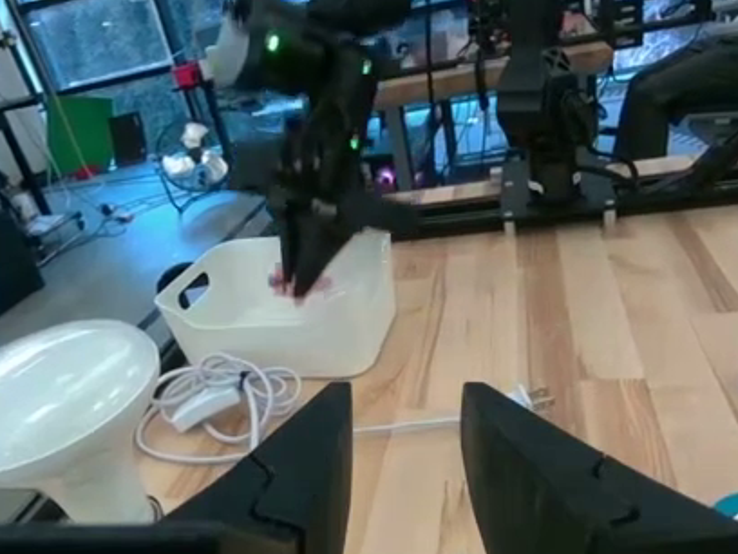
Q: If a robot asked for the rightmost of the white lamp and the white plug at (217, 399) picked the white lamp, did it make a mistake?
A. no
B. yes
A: B
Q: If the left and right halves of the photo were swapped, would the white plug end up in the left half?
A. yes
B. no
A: B
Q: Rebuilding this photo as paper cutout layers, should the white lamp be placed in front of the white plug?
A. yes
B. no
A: A
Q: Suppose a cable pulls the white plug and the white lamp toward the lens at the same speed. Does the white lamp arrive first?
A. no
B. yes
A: B
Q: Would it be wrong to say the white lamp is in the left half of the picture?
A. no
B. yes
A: A
